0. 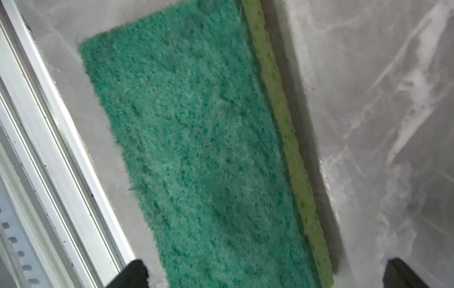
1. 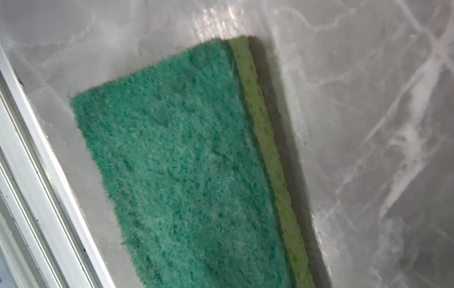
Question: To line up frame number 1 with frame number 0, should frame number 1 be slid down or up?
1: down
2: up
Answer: 2: up

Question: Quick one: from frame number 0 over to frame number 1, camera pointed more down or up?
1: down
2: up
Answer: 2: up

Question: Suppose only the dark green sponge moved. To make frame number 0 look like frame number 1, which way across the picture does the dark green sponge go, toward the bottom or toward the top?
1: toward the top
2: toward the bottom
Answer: 2: toward the bottom

